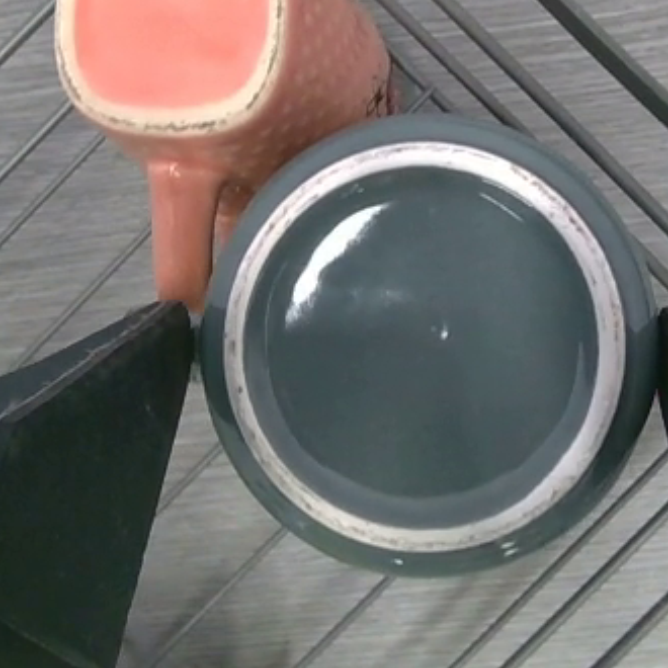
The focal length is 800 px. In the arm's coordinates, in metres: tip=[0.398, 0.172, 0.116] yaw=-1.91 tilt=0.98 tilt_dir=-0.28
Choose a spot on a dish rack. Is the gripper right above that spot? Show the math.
Dish rack: at (405, 664)
Going straight down, the gripper lands at: (419, 329)
Gap right in the image: about -0.013 m
Gap up in the image: about -0.104 m
Image right, in the arm's axes = (cos(yaw), sin(yaw)) = (cos(-1.91), sin(-1.91)) = (-0.333, -0.943)
Image up, in the arm's axes = (-sin(yaw), cos(yaw)) = (0.943, -0.333)
Move = gap right * image right + gap up * image up = -0.013 * (-0.333, -0.943) + (-0.104) * (0.943, -0.333) = (-0.094, 0.047) m
Goal = tip + move = (0.398, 0.172) + (-0.094, 0.047) = (0.304, 0.219) m
Length of the move = sqrt((-0.094)^2 + 0.047^2) = 0.105 m
Lined up (within 0.02 m)? 0.105 >= 0.02, so no
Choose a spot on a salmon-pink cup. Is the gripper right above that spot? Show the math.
Salmon-pink cup: at (213, 47)
Going straight down, the gripper lands at: (419, 329)
Gap right in the image: about -0.036 m
Gap up in the image: about 0.050 m
Image right, in the arm's axes = (cos(yaw), sin(yaw)) = (cos(-1.91), sin(-1.91)) = (-0.333, -0.943)
Image up, in the arm's axes = (-sin(yaw), cos(yaw)) = (0.943, -0.333)
Move = gap right * image right + gap up * image up = -0.036 * (-0.333, -0.943) + 0.050 * (0.943, -0.333) = (0.059, 0.017) m
Goal = tip + move = (0.398, 0.172) + (0.059, 0.017) = (0.457, 0.189) m
Length of the move = sqrt(0.059^2 + 0.017^2) = 0.061 m
Lined up (within 0.02 m)? 0.061 >= 0.02, so no
